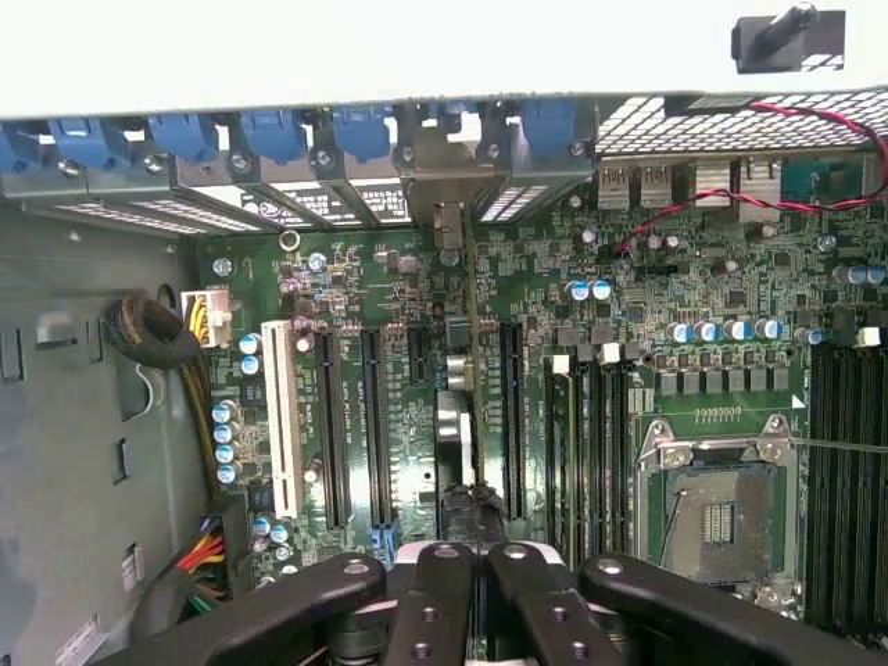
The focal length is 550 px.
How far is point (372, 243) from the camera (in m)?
0.240
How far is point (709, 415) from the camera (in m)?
0.250
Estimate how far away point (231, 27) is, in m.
0.086
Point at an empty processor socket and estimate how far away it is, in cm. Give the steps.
Position in the image: (716, 516)
Edges: (674, 522), (771, 524)
Span in pixels = √((771 - 674)² + (524 - 522)²) = 97 px
True span ≈ 4.7 cm
Distance = focal length × true span / span in pixels = 550 × 4.7 / 97 = 26.6 cm
